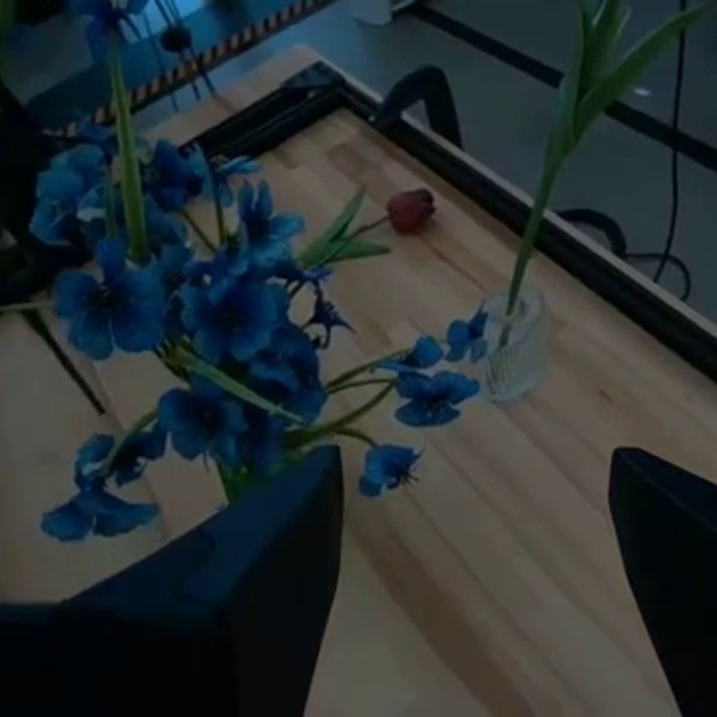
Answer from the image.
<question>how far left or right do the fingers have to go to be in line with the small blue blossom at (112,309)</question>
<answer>left by 11.4 cm</answer>
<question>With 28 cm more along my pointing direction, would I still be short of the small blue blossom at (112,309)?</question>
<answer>no</answer>
